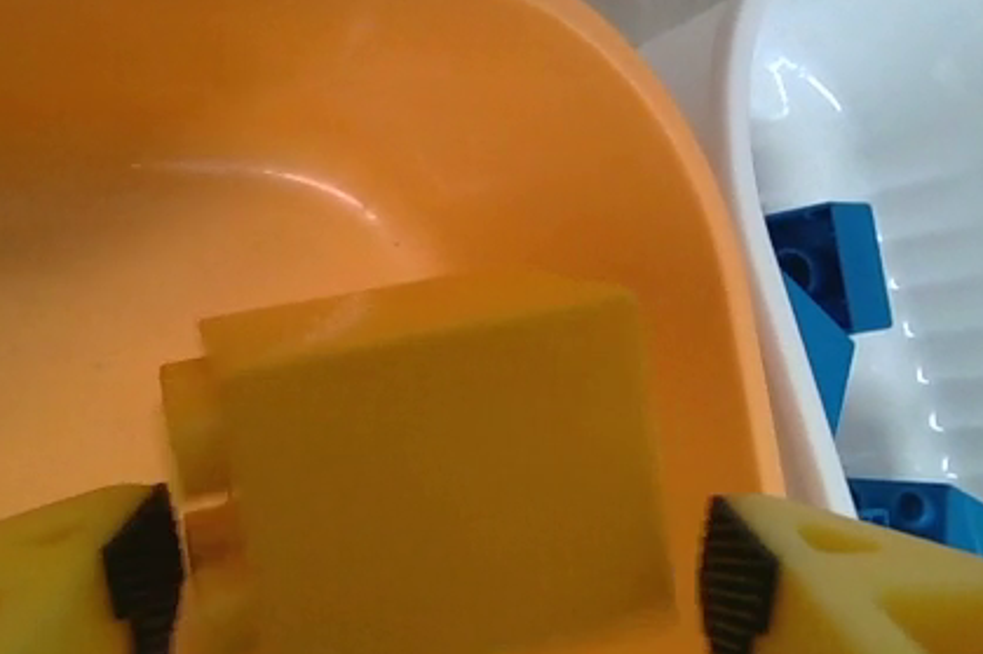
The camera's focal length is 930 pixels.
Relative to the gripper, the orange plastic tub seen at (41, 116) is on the left.
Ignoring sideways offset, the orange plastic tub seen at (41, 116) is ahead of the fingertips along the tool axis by 4.9 centimeters.
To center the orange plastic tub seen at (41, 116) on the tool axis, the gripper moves 5.5 centimeters left and 2.7 centimeters up.
